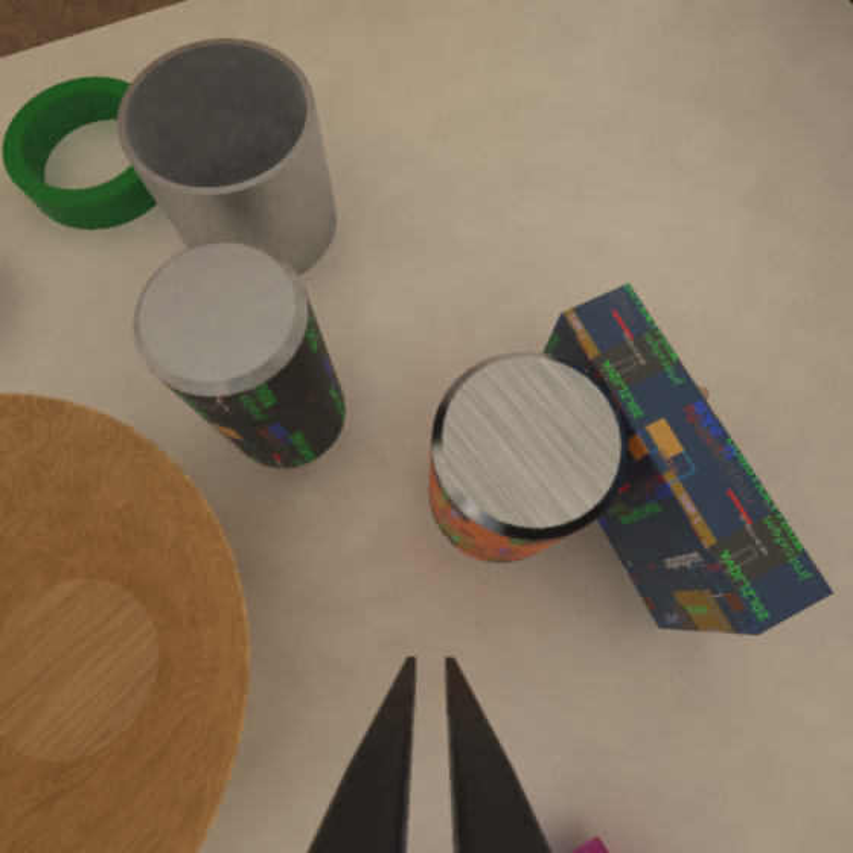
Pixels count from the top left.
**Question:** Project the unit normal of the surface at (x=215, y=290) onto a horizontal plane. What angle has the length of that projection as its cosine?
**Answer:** about 90°

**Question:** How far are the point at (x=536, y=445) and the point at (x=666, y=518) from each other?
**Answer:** about 69mm

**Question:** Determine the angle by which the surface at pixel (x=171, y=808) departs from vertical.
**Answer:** about 38°

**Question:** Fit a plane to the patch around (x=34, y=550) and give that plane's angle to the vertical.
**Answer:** about 40°

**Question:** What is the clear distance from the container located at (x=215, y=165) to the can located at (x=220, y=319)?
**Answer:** about 50mm

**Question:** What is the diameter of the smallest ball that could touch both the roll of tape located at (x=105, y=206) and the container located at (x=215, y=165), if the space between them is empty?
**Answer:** about 18mm

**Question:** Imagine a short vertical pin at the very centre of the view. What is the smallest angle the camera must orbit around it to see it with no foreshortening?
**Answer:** about 73°

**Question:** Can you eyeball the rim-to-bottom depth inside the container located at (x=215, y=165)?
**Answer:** about 83mm

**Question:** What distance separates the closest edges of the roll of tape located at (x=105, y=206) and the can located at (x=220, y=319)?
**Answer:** about 135mm

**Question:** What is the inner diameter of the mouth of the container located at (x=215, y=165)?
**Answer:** about 90mm

